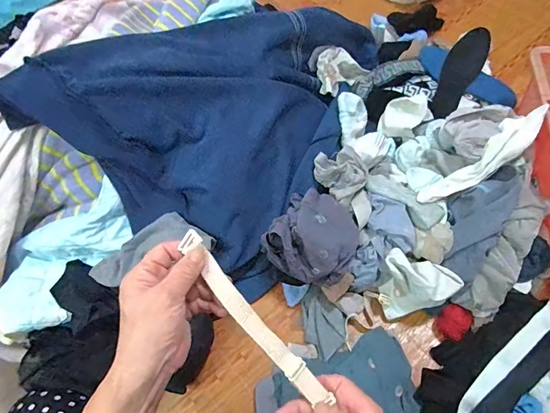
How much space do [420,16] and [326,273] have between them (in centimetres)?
71.5

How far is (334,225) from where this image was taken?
0.583m

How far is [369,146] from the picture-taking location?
0.739 metres

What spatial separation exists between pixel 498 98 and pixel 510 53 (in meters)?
0.188

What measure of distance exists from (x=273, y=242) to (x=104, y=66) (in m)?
0.346

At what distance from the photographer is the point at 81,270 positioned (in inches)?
23.75

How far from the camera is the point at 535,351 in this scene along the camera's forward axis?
505 millimetres

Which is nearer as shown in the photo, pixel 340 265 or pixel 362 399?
pixel 362 399

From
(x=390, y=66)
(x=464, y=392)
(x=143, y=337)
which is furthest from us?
(x=390, y=66)

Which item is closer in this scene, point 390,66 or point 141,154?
point 141,154

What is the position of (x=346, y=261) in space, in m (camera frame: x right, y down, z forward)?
(0.113, 0.085, 0.578)

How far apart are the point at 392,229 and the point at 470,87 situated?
1.388 feet

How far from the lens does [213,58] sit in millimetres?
639

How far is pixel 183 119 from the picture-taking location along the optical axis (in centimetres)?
59.8

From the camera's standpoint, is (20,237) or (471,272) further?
(20,237)

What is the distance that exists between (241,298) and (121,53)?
0.415m

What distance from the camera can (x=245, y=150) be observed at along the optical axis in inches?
24.24

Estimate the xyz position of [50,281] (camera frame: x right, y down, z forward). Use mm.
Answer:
(-344, 117, 608)

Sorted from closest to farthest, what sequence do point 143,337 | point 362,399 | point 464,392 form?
point 143,337 → point 362,399 → point 464,392

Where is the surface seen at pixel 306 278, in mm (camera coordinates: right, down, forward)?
(50, 110, 570)

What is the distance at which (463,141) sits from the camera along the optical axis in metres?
0.606

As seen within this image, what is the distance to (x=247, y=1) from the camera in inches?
30.42

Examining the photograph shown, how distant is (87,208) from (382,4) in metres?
0.926
